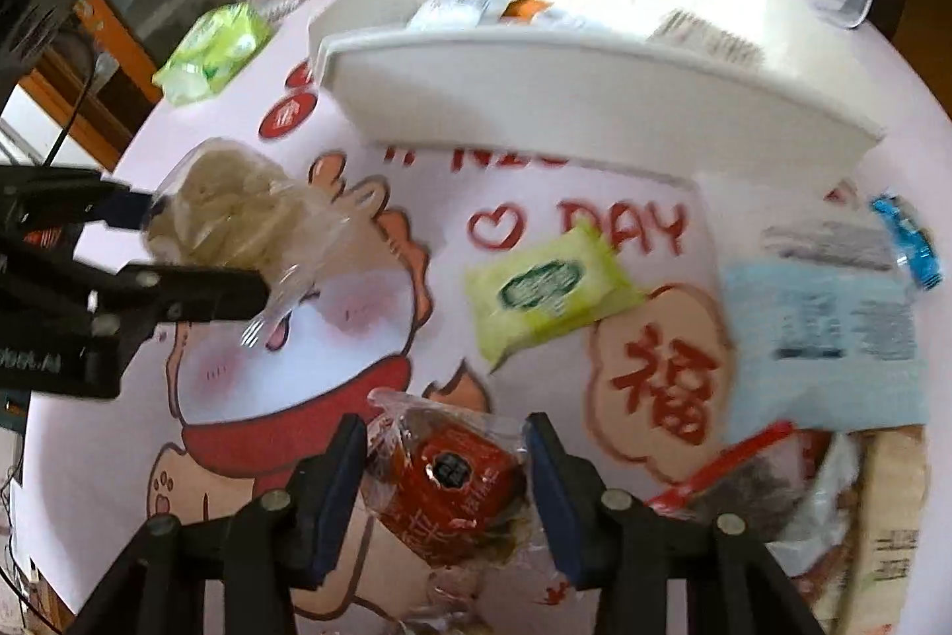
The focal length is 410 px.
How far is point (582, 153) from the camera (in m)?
0.191
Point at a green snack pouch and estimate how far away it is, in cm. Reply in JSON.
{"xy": [224, 39], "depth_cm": 34.1}
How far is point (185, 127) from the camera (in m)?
0.337
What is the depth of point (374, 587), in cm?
14.3
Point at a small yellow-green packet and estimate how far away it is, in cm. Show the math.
Pixel: (550, 289)
Endpoints: (528, 247), (566, 332)
Span in the image = sqrt((566 - 528)^2 + (332 - 247)^2) = 93 px
Actual span: about 4.0 cm
Depth = focal length * actual span / span in the image = 410 * 4.0 / 93 = 17.6 cm
